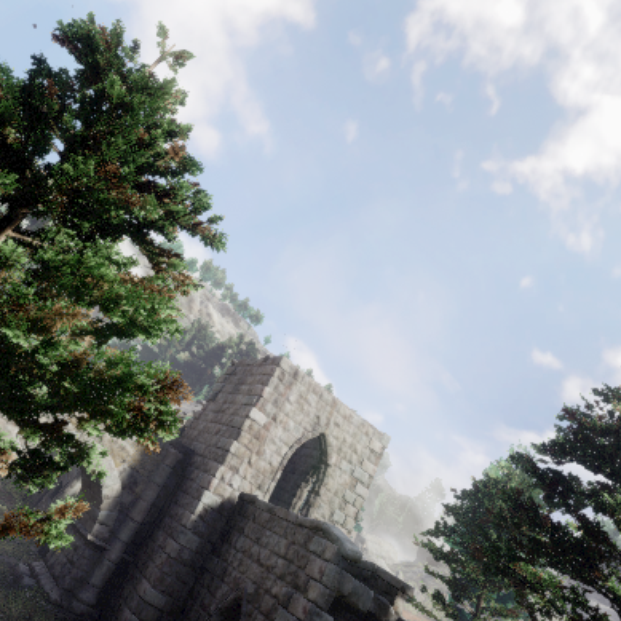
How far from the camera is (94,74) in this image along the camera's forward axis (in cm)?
647

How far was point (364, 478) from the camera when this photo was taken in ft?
67.9

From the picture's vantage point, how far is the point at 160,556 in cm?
1711

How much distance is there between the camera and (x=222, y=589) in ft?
51.3

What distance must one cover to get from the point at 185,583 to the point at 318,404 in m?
6.94

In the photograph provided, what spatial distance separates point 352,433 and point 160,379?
52.7 feet

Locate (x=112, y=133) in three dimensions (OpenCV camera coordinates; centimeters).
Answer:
(-209, -189, 523)

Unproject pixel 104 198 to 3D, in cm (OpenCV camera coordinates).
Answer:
(-226, -125, 554)

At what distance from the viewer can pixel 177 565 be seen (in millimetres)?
16759

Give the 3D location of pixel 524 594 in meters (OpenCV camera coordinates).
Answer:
(5.34, 6.93, 13.71)

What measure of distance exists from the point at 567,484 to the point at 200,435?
42.6 feet

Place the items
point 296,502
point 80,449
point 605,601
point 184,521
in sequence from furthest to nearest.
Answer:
point 605,601, point 296,502, point 184,521, point 80,449

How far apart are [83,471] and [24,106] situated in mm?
16419

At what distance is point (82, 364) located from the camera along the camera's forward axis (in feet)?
17.8

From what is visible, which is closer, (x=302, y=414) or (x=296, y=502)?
(x=302, y=414)

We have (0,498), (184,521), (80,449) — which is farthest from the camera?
(0,498)

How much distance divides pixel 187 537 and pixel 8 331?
577 inches

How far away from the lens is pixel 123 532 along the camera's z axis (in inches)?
717

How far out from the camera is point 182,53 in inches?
297

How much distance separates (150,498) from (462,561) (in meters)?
11.7

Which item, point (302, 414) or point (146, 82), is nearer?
point (146, 82)

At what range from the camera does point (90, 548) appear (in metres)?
17.8
